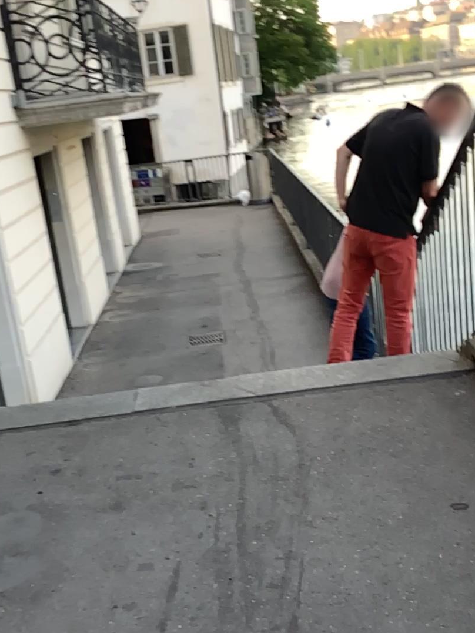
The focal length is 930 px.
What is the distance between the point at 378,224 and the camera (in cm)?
499

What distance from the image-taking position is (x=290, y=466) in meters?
3.38

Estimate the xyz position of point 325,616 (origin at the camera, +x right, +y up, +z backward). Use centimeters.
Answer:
(24, -81, -249)

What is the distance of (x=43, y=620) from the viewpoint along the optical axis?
261cm

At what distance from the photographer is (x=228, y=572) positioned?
9.02ft

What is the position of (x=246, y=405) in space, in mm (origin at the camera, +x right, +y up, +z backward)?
(37, -386, -4046)

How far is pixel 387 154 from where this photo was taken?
492cm

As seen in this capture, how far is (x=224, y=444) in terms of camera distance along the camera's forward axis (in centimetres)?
366

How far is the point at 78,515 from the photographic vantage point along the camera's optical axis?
321cm

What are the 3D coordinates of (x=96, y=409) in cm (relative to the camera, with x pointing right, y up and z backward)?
(-63, -42, -419)

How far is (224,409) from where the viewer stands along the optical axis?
4.04 meters

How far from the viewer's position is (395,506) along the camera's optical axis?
3.01 m
